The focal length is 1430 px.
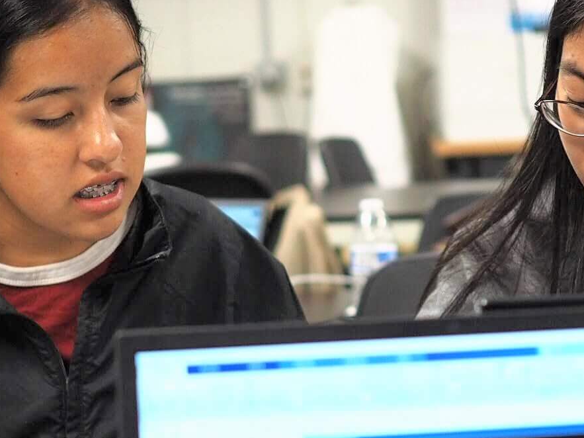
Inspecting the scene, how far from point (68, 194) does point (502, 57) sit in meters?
6.13

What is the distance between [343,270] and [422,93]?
4.58m

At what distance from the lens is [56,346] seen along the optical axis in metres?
1.65

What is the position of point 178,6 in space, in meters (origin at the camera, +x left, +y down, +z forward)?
(0.63, -1.19, 8.14)

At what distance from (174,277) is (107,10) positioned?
33 centimetres

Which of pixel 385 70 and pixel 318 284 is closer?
pixel 318 284

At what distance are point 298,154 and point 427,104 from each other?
6.61ft

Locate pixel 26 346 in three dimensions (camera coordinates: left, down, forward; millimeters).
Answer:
(304, 146, 1638)

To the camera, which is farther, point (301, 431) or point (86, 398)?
point (86, 398)

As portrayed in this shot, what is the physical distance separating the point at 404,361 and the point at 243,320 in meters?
0.82

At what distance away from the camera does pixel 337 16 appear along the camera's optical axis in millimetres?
7877

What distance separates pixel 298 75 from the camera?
26.9ft

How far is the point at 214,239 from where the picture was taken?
1.80 meters

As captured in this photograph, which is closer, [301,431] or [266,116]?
[301,431]

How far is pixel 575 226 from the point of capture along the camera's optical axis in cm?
170

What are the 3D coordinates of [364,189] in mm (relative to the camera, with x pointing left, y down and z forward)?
(-260, -104, 5122)

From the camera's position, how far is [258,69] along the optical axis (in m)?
8.14

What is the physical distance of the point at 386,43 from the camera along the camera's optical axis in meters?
7.80

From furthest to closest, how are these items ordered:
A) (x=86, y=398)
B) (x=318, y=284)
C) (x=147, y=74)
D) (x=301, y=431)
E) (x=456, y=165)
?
(x=456, y=165)
(x=318, y=284)
(x=147, y=74)
(x=86, y=398)
(x=301, y=431)

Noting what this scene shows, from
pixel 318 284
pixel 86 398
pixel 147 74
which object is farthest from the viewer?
pixel 318 284

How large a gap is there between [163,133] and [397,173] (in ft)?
6.66

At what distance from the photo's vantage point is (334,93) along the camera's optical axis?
7.76 m

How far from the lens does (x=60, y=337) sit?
1691 mm
